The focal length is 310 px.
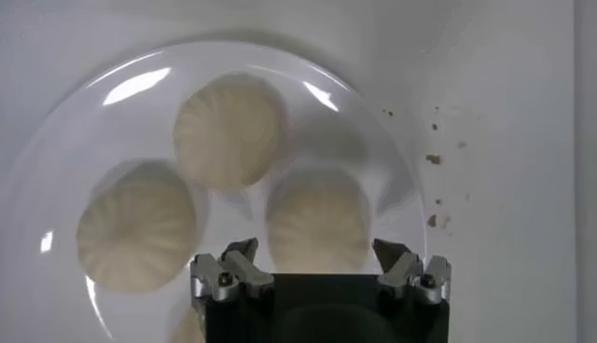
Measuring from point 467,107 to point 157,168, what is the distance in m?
0.275

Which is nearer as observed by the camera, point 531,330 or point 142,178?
point 142,178

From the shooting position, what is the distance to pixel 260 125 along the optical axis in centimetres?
23.0

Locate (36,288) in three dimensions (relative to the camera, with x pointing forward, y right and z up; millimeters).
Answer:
(220, -193, -84)

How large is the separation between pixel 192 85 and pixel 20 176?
133 millimetres

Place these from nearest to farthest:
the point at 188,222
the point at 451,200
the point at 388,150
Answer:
the point at 188,222 → the point at 388,150 → the point at 451,200

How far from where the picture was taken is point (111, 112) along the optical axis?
0.729 ft

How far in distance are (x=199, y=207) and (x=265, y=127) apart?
0.083m

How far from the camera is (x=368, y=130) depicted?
249mm

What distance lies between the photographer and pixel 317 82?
23.7 centimetres

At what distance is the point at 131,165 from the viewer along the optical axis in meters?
0.233

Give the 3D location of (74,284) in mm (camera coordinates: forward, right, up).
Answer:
(227, -171, -84)

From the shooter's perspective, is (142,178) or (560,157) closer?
(142,178)

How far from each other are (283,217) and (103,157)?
0.143 metres

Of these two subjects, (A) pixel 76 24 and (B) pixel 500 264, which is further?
(B) pixel 500 264

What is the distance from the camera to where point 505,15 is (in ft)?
0.939

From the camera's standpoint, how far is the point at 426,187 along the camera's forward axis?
0.275m

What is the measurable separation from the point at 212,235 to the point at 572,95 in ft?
1.182

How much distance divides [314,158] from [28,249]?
0.721 ft

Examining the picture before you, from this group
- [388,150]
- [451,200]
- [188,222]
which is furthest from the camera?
[451,200]

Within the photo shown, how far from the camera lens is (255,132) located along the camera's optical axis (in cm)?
22.8

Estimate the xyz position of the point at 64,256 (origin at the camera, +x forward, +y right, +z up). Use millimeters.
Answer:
(225, -176, -62)

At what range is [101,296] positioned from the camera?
233 millimetres
